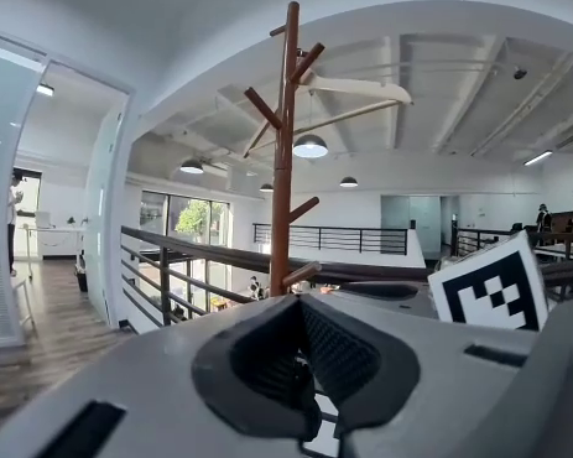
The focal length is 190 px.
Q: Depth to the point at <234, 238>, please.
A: 629.7 centimeters from the camera.
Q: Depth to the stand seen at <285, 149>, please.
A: 31.3 centimeters from the camera.
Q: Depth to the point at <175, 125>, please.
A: 347.1 centimeters from the camera.
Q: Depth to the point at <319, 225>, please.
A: 592.2 centimeters from the camera.
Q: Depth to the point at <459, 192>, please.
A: 422.0 centimeters from the camera.
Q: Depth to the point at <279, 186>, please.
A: 31.7 centimeters from the camera.
